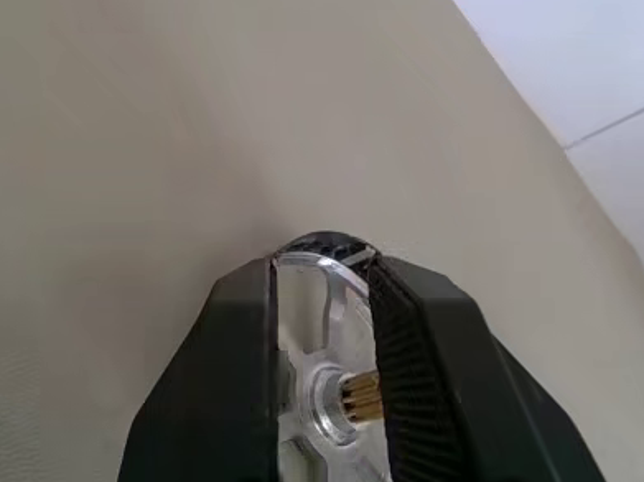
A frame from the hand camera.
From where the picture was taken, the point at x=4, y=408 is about 10.0 cm away.
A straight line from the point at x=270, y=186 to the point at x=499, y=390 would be 13.5 cm long.
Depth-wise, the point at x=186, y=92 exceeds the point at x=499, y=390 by 11.2 cm.
